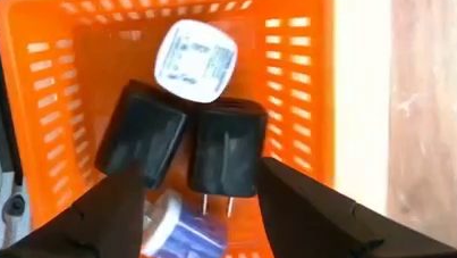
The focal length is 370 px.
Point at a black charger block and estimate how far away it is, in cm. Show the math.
Location: (231, 118)
Edges: (195, 143), (261, 151)
Apparent span = √((261 - 195)² + (151 - 143)²) = 66 px
Actual span ≈ 2.8 cm
Distance from the camera = focal length · actual span / apparent span = 370 · 2.8 / 66 = 15.7 cm
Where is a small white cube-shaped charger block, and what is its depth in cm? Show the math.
Location: (196, 51)
Edges: (178, 96), (213, 26)
Apparent span = √((213 - 178)² + (96 - 26)²) = 78 px
Actual span ≈ 3.1 cm
Distance from the camera = focal length · actual span / apparent span = 370 · 3.1 / 78 = 14.7 cm
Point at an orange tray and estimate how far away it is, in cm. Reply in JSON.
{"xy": [81, 30], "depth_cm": 17.3}
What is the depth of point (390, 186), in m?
0.201
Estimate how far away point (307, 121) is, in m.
0.145
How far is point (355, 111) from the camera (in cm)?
19.2
